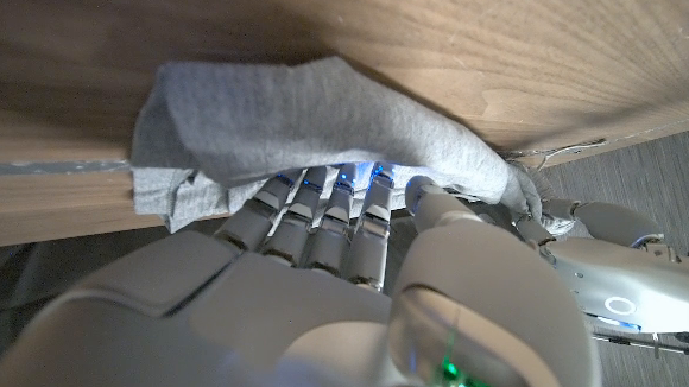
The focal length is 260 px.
the camera and point column 644, row 284 less than 8.2 centimetres apart? Answer yes or no. No
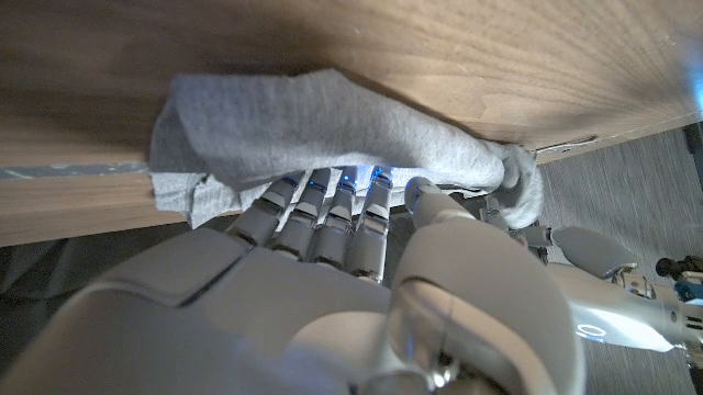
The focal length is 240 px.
the camera and point column 635, row 312 less than 45 centimetres apart? Answer yes or no. Yes
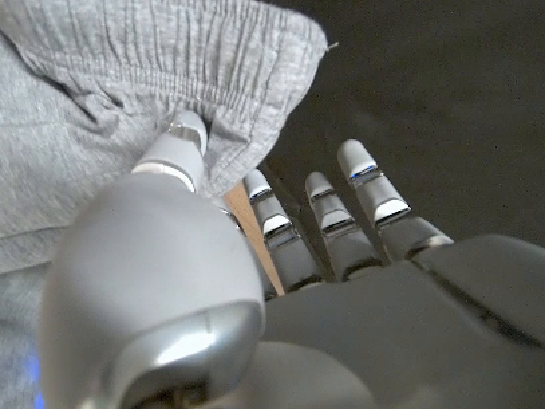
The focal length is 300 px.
the camera and the elastic waistband at column 197, row 43 less than 9 centimetres apart? Answer yes or no. No
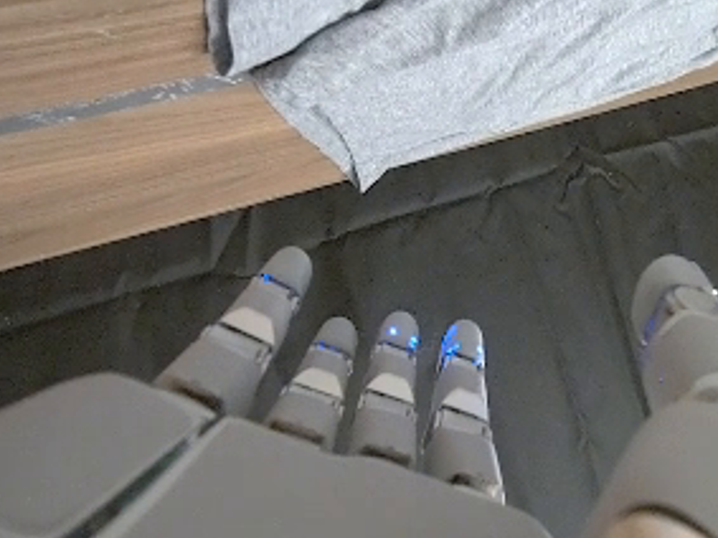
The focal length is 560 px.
the camera and point column 143, row 361 less than 24 centimetres apart? Answer yes or no. No
